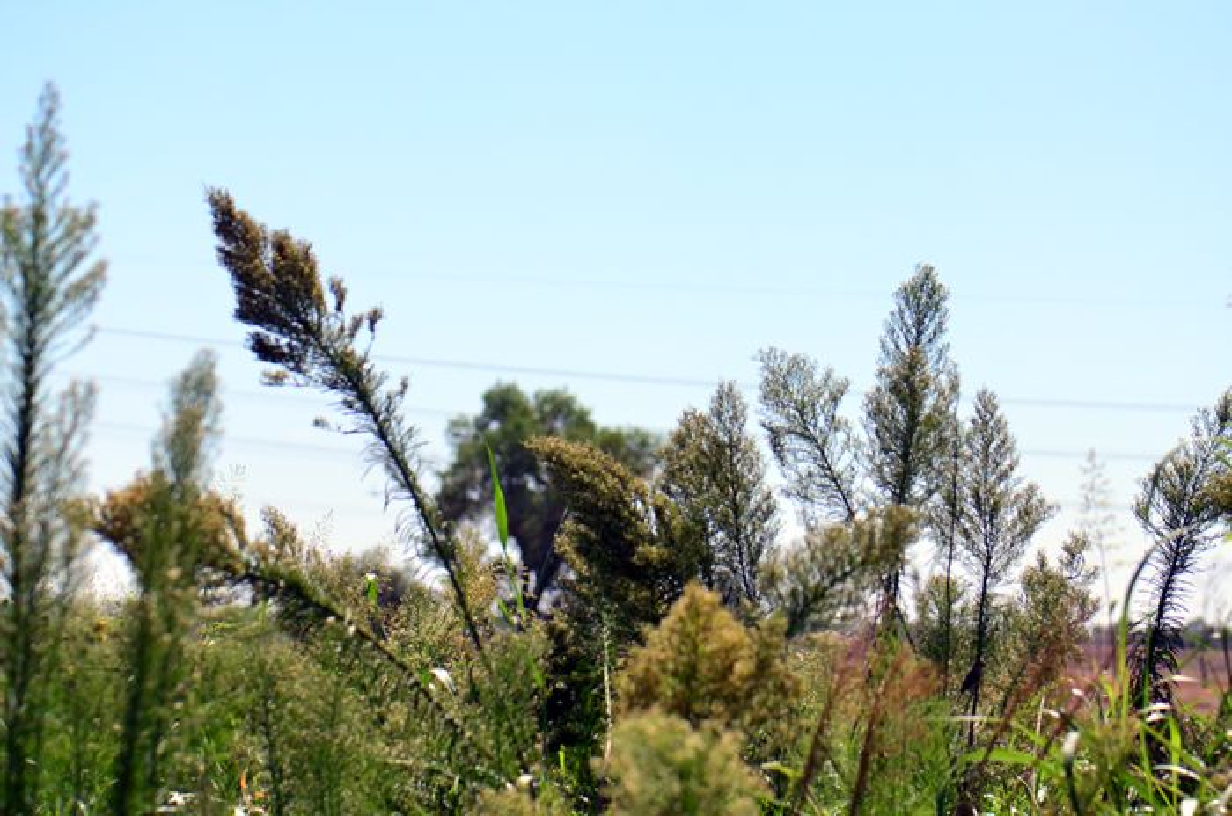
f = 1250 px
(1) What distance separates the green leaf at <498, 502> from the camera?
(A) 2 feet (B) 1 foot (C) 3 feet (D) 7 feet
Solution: (D)
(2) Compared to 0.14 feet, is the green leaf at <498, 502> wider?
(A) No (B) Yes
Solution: (A)
